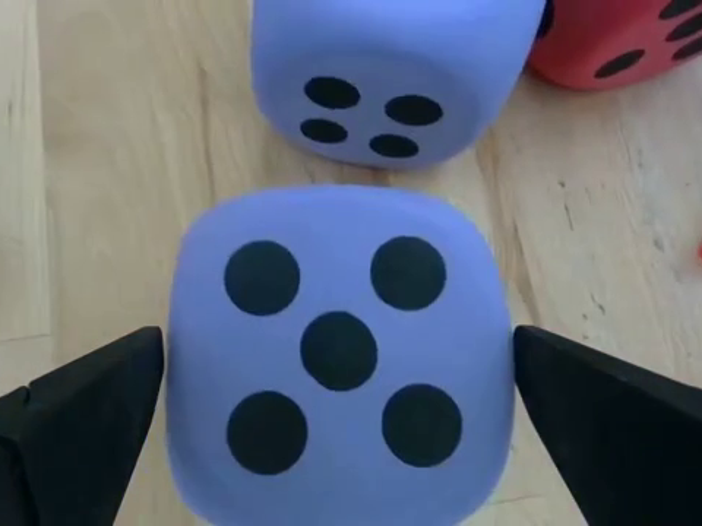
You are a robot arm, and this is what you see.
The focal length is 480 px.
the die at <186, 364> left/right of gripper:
Left
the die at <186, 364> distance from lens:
102mm
